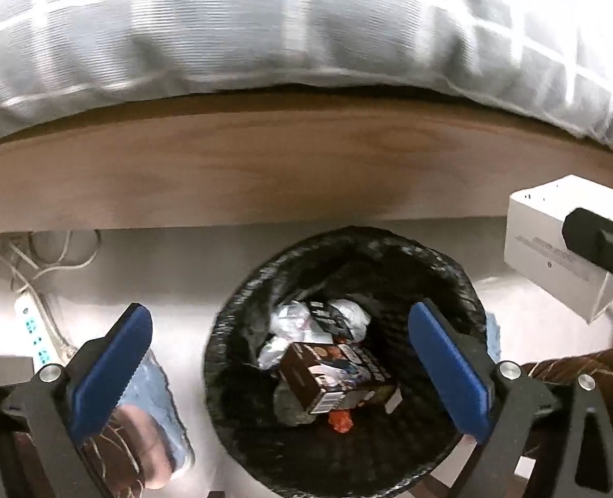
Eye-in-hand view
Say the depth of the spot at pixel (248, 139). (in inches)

6.5

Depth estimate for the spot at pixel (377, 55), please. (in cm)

9.5

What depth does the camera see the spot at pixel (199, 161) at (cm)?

18.1

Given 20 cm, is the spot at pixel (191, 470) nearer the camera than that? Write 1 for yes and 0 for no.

0

